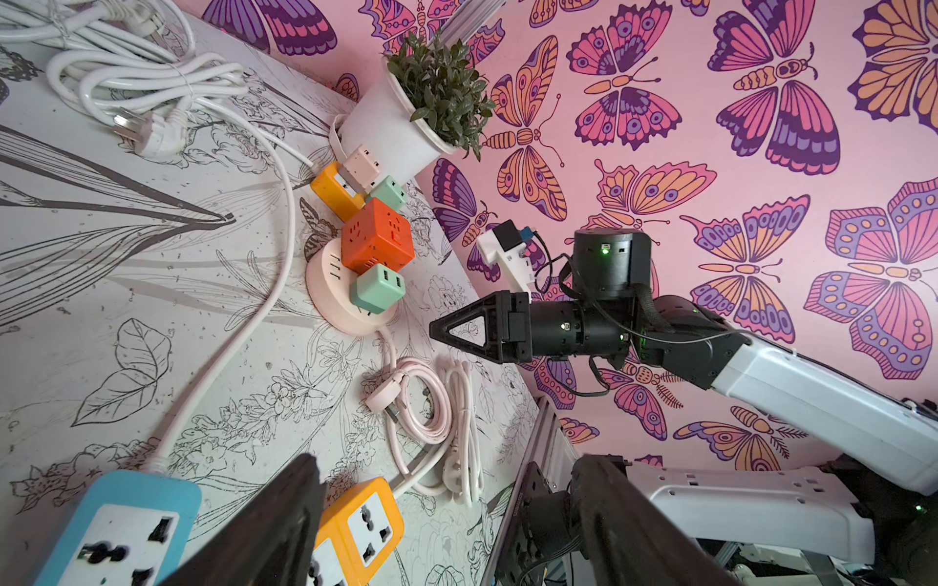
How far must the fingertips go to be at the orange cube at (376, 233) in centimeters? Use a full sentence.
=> The orange cube at (376, 233) is located 27.6 centimeters from the end effector's fingertips.
